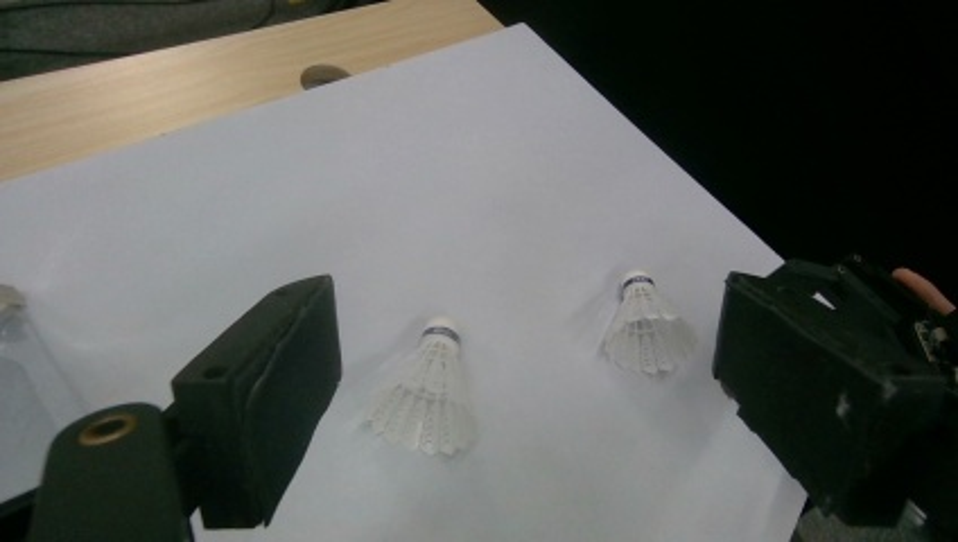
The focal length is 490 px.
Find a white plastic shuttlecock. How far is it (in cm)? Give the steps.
Position in the image: (421, 412)
Endpoints: (402, 369), (473, 421)
Size in pixels = √((473 − 402)² + (421 − 369)²) = 88 px
Physical size ≈ 5.6 cm
Distance from the camera = focal length × physical size ÷ size in pixels = 490 × 5.6 ÷ 88 = 31.2 cm
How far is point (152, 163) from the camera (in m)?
0.328
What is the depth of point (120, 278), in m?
0.286
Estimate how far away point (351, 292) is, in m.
0.330
